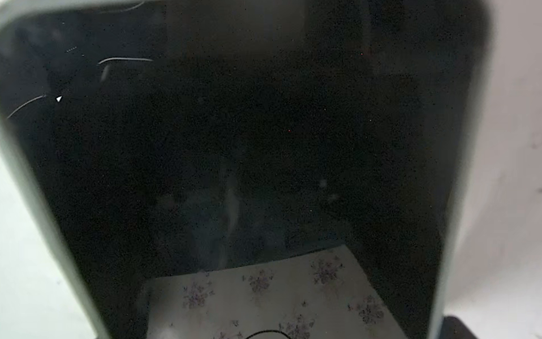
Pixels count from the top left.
Q1. the depth at the surface at column 80, row 314?
A1. ~87mm

Q2. What's the z-distance of the surface at column 530, row 246 from the camera?
A2. ~81mm

Q3. Estimate the distance between the camera and the surface at column 457, row 262.
A3. ~83mm

